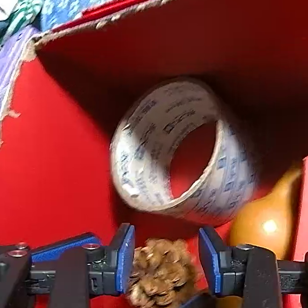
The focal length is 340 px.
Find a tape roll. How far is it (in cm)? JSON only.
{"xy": [183, 149], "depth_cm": 24.3}
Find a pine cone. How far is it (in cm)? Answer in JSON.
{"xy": [163, 278], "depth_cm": 20.9}
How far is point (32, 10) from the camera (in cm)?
49.3
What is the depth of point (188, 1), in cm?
12.5
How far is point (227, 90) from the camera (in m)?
0.20
